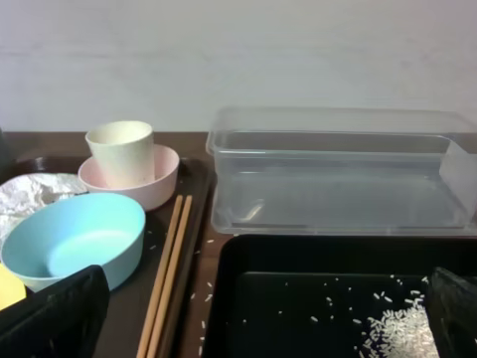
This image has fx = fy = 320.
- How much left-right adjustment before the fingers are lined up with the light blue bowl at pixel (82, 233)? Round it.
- 0.19 m to the left.
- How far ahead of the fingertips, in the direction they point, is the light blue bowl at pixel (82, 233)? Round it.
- ~0.21 m.
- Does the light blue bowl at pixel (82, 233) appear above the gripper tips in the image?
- Yes.
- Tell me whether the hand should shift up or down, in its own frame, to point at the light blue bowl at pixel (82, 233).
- Down.
